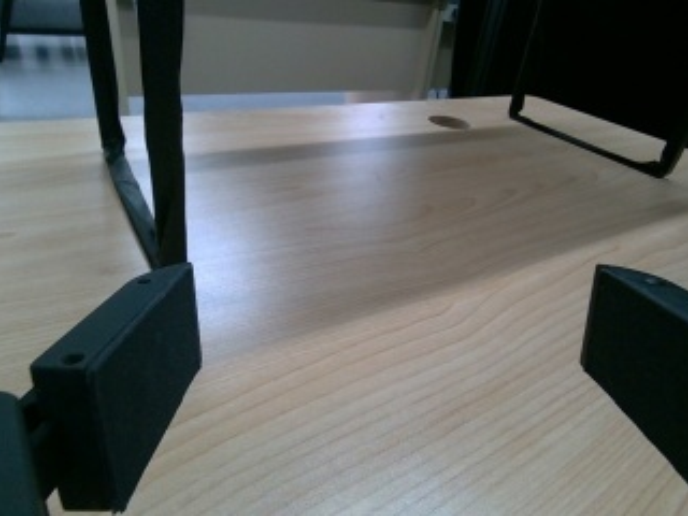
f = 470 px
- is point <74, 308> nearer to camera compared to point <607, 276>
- No
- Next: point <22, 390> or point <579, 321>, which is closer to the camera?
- Point <22, 390>
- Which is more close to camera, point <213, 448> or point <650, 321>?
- Point <650, 321>
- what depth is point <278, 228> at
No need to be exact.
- 12 inches
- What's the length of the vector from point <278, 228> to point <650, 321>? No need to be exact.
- 10 inches
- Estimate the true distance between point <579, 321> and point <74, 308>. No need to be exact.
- 10 inches
